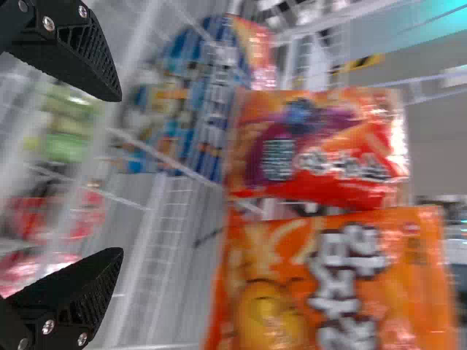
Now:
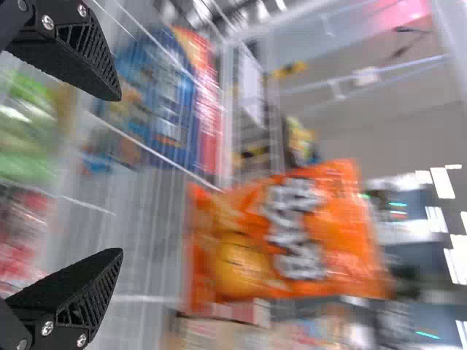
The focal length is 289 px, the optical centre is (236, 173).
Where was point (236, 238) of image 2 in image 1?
[270, 290]
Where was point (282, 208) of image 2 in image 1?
[334, 265]
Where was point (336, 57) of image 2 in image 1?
[422, 52]
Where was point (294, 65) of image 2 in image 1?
[370, 59]
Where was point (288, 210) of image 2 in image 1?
[342, 269]
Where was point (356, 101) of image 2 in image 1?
[441, 105]
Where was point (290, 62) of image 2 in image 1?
[367, 55]
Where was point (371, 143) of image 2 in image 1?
[452, 155]
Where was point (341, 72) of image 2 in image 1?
[427, 69]
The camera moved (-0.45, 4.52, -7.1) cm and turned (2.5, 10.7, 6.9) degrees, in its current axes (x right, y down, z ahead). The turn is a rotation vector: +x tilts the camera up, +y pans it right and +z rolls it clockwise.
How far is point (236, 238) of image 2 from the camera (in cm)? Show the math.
In image 1: (270, 290)
Lens distortion: small
Without the rotation = (270, 290) rotated by (-2.5, -10.7, -6.9) degrees = (231, 302)
Shift in y = 302 - 238 = 64 px
Pixels from centre = 302 - 173 = 129 px
Depth = (focal length * move down - pixels from centre * move ahead) / shift = (289 * 4.52 - 129 * (-7.1)) / 64 = (1306.28 - (-915.9)) / 64 = 2222.18 / 64 = 34.7 cm
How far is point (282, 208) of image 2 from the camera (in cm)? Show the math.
In image 1: (334, 265)
Lens distortion: small
Without the rotation = (334, 265) rotated by (-2.5, -10.7, -6.9) degrees = (288, 265)
Shift in y = 265 - 208 = 57 px
Pixels from centre = 265 - 173 = 92 px
Depth = (focal length * move down - pixels from centre * move ahead) / shift = (289 * 4.52 - 92 * (-7.1)) / 57 = (1306.28 - (-653.2)) / 57 = 1959.48 / 57 = 34.4 cm
